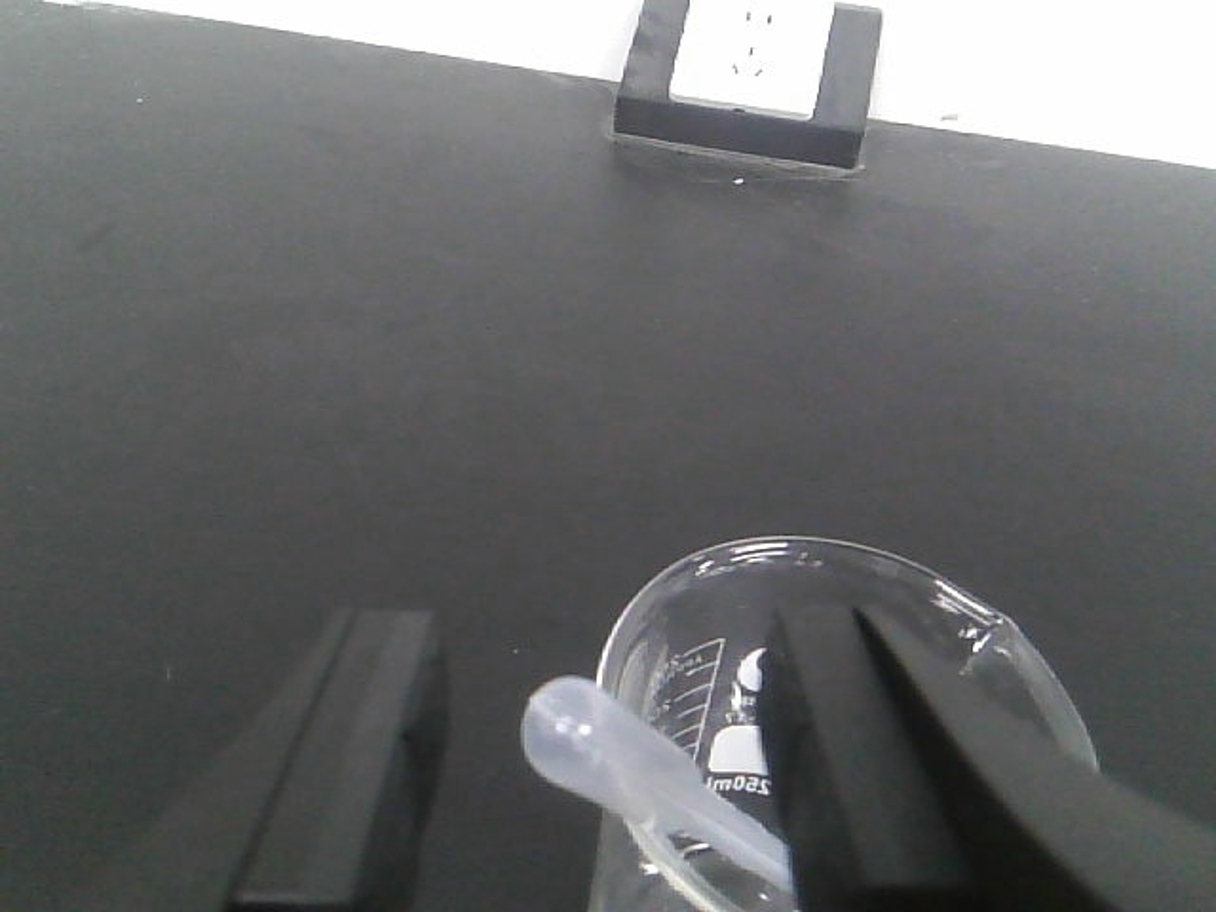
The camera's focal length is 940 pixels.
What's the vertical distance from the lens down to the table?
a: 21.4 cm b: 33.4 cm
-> a: 21.4 cm
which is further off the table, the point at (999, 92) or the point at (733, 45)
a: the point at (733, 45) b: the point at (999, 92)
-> a: the point at (733, 45)
